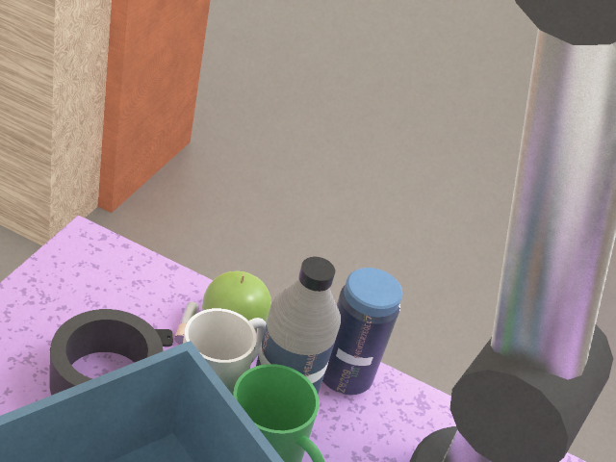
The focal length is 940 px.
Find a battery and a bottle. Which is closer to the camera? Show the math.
Battery: pixel (185, 318), depth ~ 97.6 cm
Bottle: pixel (303, 322), depth ~ 82.0 cm
Comparison: 82.0 < 97.6
Closer to the camera: bottle
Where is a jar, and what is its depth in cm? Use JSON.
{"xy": [363, 329], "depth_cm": 88.9}
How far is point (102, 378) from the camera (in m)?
0.763
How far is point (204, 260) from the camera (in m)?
2.101
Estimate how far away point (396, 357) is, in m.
1.992
